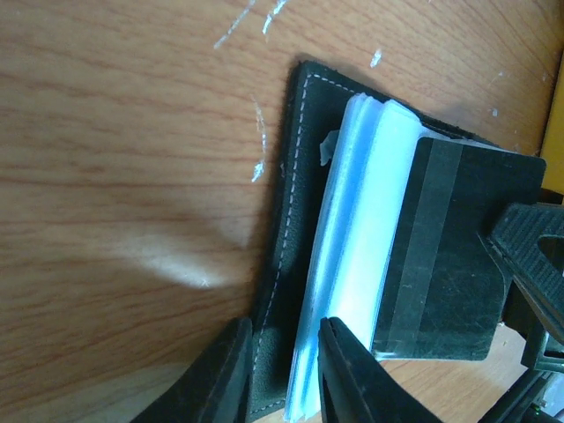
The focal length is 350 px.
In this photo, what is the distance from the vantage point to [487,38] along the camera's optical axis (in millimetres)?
148

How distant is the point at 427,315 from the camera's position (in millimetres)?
134

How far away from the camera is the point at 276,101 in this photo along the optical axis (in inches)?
3.37

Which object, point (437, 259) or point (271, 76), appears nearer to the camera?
point (271, 76)

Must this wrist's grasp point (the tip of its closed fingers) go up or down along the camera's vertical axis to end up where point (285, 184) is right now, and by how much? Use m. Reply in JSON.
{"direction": "up", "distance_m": 0.042}

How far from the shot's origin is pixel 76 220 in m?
0.063

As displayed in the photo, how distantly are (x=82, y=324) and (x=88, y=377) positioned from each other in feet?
0.042

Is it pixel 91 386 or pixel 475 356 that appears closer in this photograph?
pixel 91 386

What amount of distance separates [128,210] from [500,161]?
133 millimetres

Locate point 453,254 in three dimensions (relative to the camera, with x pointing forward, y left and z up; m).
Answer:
(0.133, -0.067, -0.016)

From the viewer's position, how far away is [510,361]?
13.68 inches

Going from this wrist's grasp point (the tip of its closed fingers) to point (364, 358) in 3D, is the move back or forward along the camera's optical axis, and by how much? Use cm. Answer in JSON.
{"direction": "back", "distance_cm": 2.7}

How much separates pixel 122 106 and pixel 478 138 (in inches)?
5.78

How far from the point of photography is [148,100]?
66 millimetres

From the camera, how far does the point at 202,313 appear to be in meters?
0.087

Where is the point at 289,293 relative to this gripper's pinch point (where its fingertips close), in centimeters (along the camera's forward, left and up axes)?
(0.2, -0.2, 1.2)

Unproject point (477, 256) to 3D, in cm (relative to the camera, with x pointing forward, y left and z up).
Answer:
(13.6, -7.9, -1.8)

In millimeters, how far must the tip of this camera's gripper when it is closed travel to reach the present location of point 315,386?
20

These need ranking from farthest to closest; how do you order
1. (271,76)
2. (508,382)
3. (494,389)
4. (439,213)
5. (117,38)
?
1. (508,382)
2. (494,389)
3. (439,213)
4. (271,76)
5. (117,38)

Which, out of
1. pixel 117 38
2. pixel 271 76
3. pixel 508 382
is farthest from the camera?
pixel 508 382

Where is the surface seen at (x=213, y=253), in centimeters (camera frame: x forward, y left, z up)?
(8.5, 1.6, -1.0)

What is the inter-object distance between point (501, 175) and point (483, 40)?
61 mm

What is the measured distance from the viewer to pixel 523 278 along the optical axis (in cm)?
13.0

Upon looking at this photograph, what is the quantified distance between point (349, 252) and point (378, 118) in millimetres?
36

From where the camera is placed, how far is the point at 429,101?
13.1 cm

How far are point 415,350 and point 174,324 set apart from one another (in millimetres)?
97

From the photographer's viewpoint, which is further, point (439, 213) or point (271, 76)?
point (439, 213)
